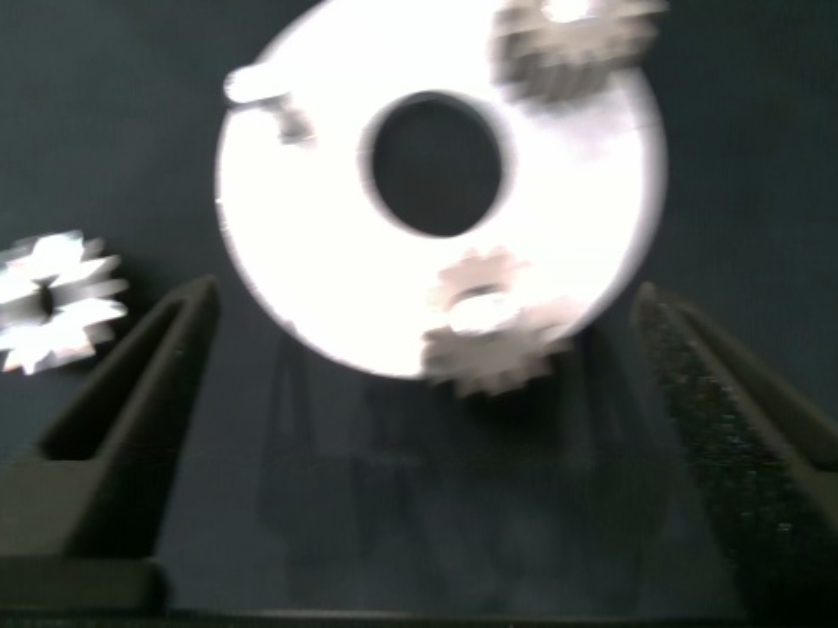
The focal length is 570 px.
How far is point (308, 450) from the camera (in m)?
0.184
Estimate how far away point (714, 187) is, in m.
0.184
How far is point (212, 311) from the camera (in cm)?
11.8
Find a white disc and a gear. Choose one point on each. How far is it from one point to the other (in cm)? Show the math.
White disc: at (339, 267), depth ≈ 18.0 cm
Gear: at (44, 306), depth ≈ 17.1 cm
Difference across the image ≈ 9.0 cm
Depth difference = 18.0 - 17.1 = 0.9 cm
Distance = √(difference across the image² + depth difference²) = √(9.0² + 0.9²) = 9.0 cm
